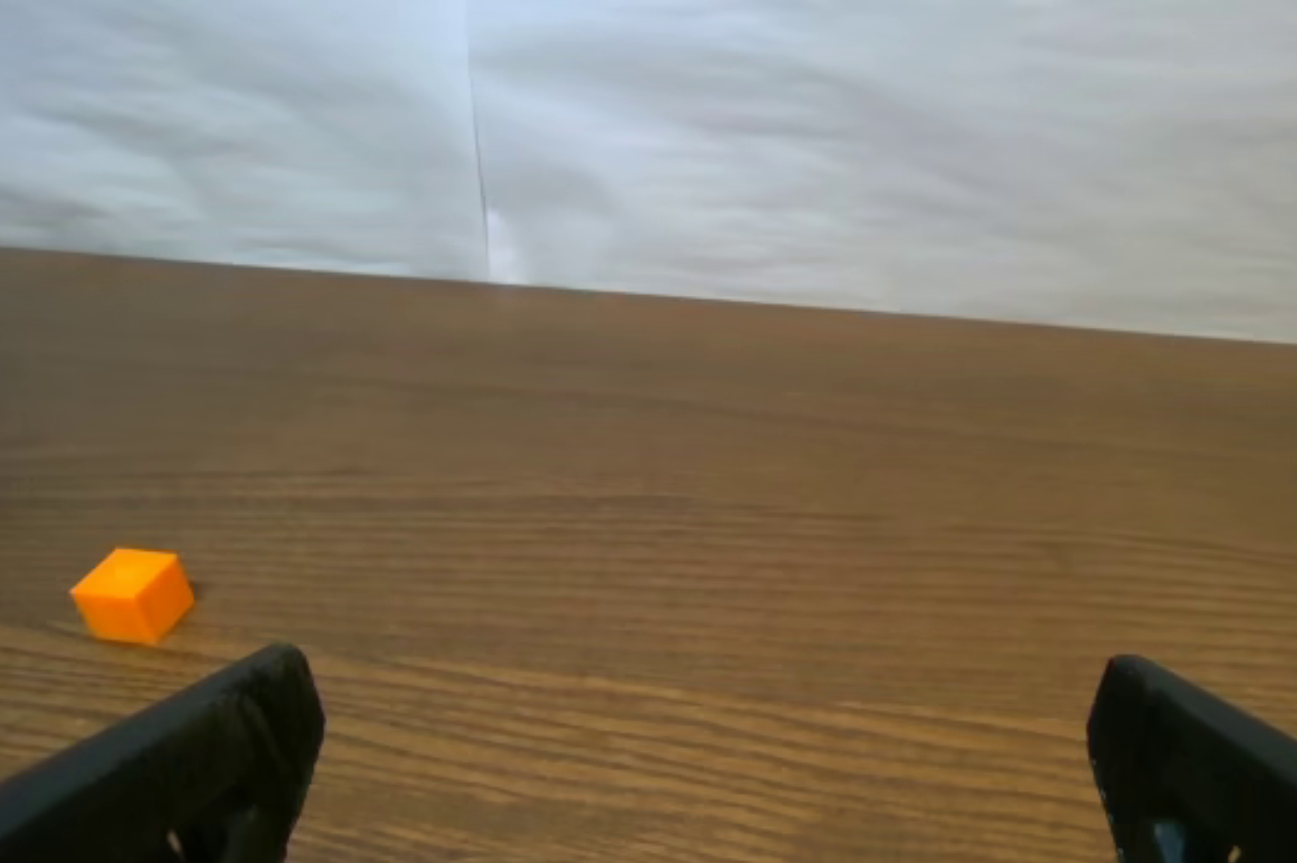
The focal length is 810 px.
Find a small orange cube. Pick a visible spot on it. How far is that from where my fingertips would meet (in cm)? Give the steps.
Where the fingertips would meet: pixel (702, 696), depth ~ 9.9 cm
Small orange cube: pixel (133, 592), depth ~ 31.2 cm
Ahead = object depth - fingertip depth = 31.2 - 9.9 = 21.3 cm
Right of the fingertips ~ -22.2 cm
Down from the fingertips ~ 2.5 cm
Straight-line distance = sqrt(ahead**2 + right**2 + down**2) = sqrt(21.3**2 + (-22.2)**2 + 2.5**2) = 30.9 cm
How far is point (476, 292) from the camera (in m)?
0.630
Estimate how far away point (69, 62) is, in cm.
58.4
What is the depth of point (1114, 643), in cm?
34.2
